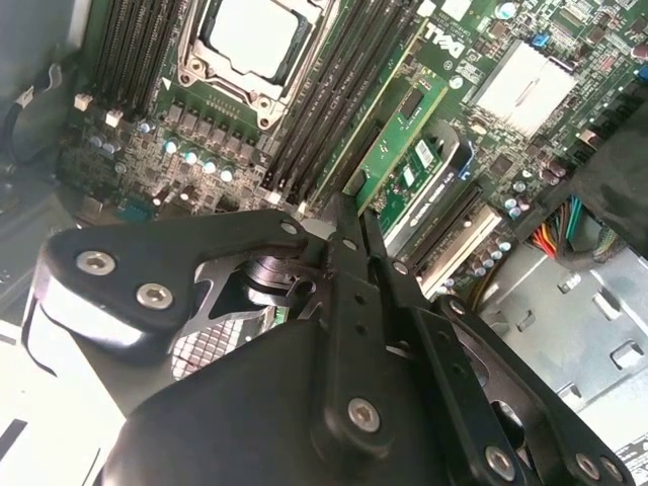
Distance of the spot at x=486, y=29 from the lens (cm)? Depth: 23.2cm.
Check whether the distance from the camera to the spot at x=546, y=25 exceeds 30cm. No
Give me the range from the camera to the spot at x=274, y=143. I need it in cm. Roughly 27.4cm from the viewpoint.
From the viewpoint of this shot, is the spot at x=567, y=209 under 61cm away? Yes
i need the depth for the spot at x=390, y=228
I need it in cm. Its depth is about 22.4cm.
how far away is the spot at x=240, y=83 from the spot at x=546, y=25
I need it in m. Around 0.183m, point to point.
